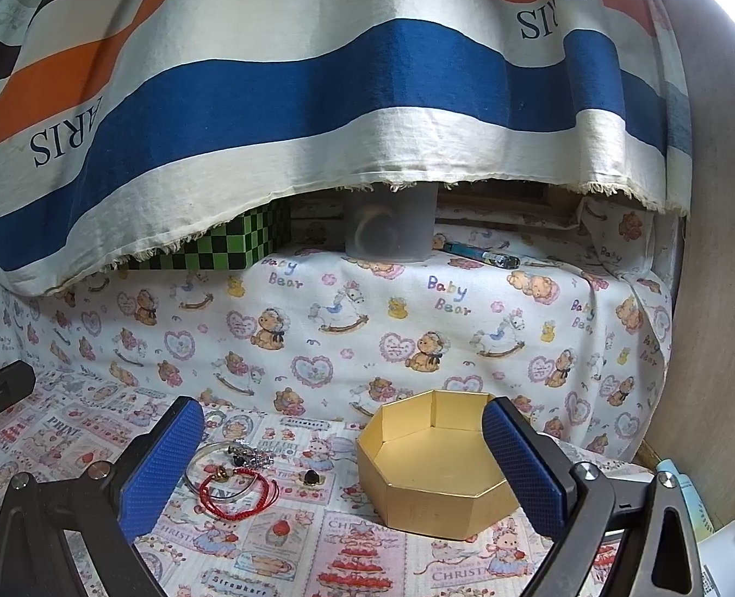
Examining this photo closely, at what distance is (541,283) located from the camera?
0.25 meters

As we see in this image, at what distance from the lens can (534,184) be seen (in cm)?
39.9

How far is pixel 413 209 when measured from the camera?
26.3 centimetres

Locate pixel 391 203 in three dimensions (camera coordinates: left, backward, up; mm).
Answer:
(-20, -258, 76)

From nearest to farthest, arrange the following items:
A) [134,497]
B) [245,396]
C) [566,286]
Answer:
[134,497]
[566,286]
[245,396]

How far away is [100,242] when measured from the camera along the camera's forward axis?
18.3cm

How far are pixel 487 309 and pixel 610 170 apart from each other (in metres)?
0.14

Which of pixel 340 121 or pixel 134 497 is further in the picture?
pixel 340 121

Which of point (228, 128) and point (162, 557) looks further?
point (228, 128)

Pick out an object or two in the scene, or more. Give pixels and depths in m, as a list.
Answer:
- cloth (344, 561): 0.149 m
- box (431, 479): 0.216 m
- jewelry (236, 474): 0.212 m

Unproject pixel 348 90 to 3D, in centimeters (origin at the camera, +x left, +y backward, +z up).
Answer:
(1.1, -19.4, 14.1)

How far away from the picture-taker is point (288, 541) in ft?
0.52

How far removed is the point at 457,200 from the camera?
37.1 centimetres

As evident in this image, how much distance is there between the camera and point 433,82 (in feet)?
0.57

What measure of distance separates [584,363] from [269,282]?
28.7 centimetres

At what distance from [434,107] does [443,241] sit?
0.594 feet

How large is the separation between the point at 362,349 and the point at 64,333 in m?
0.38

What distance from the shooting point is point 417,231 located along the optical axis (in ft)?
0.88
